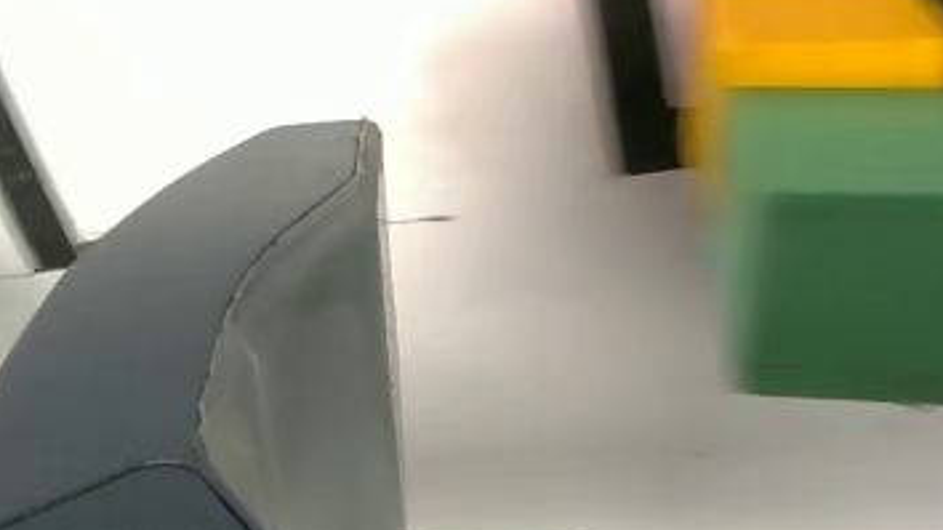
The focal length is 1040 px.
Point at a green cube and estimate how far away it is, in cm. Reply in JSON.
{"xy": [875, 206], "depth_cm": 15.4}
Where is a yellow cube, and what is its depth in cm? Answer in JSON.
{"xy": [864, 27], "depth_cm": 18.5}
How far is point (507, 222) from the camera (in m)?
0.304
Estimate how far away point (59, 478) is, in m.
0.077
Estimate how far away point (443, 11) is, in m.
0.275
